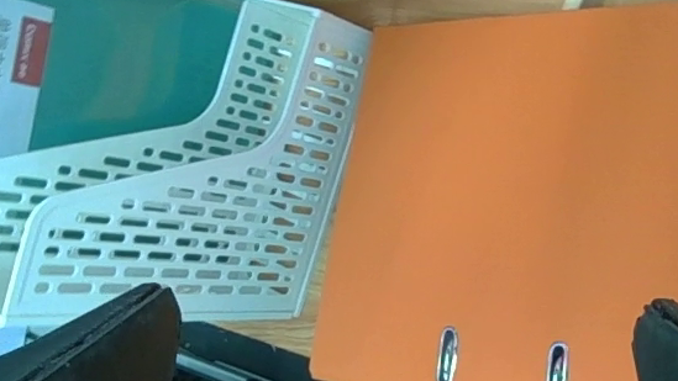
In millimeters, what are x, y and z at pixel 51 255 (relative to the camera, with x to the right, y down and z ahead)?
(-179, 42, 515)

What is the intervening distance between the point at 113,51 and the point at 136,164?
96mm

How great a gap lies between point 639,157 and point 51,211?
1.210 ft

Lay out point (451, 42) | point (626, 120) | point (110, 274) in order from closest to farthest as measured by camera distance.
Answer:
point (626, 120), point (110, 274), point (451, 42)

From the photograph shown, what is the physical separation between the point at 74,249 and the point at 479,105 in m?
0.294

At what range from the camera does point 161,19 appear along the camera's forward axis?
2.245ft

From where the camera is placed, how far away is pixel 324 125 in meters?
0.665

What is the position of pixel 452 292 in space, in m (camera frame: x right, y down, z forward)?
(0.080, 0.071, 0.547)

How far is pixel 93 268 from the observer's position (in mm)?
542

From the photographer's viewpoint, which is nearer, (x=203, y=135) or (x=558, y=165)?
(x=558, y=165)

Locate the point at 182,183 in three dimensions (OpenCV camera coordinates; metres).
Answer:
(-0.109, -0.005, 0.575)

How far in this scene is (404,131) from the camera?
2.003 ft

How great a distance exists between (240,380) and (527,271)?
33.7cm

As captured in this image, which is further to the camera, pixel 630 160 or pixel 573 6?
pixel 573 6

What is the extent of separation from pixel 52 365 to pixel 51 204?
1.393 ft

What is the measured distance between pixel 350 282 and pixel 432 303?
0.075 meters

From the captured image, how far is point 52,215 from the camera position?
50.9 centimetres

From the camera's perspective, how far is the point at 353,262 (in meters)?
0.605

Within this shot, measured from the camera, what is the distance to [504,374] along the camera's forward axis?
50.9 cm

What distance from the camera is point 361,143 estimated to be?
2.078 feet

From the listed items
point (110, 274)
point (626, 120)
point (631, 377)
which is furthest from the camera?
point (110, 274)

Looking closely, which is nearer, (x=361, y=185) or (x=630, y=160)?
(x=630, y=160)

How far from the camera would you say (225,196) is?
609 mm
